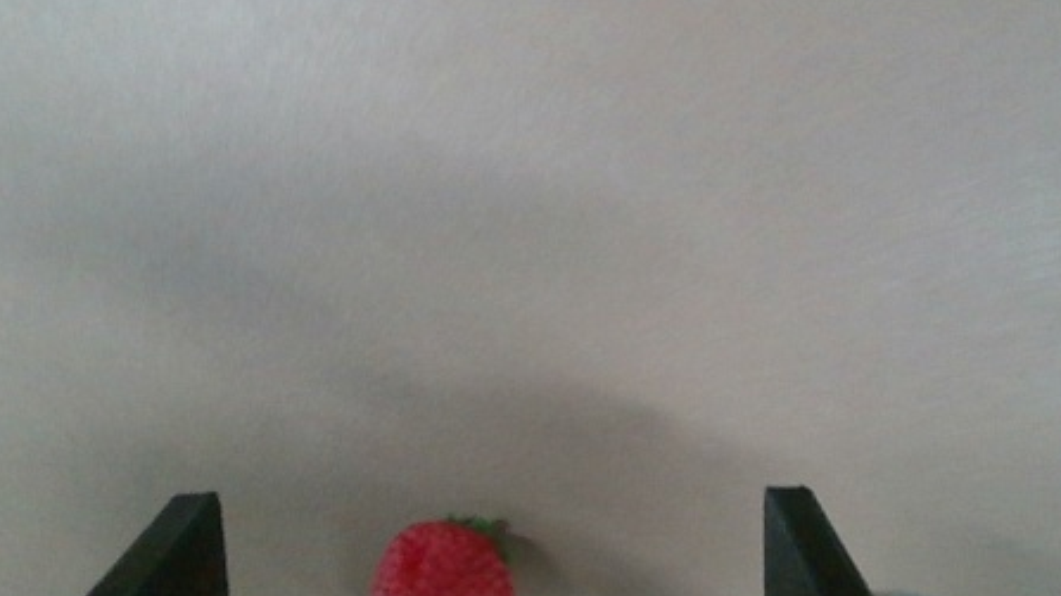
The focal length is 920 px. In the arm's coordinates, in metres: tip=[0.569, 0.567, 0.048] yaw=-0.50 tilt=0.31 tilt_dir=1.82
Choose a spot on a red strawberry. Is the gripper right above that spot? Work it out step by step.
Red strawberry: at (442, 590)
Spot straight below the gripper: (549, 456)
Offset right in the picture ≈ -0.018 m
Offset up in the picture ≈ -0.022 m
Picture right, in the arm's axes = (cos(yaw), sin(yaw)) = (cos(-0.50), sin(-0.50)) = (0.878, -0.479)
Picture up, in the arm's axes = (-sin(yaw), cos(yaw)) = (0.479, 0.878)
Move = offset right · picture right + offset up · picture up = -0.018 · (0.878, -0.479) + (-0.022) · (0.479, 0.878) = (-0.026, -0.011) m
Goal = tip + move = (0.569, 0.567) + (-0.026, -0.011) = (0.543, 0.556) m
Length of the move = √((-0.026)² + (-0.011)²) = 0.028 m
Lined up (within 0.02 m)? 0.028 ≥ 0.02, so no
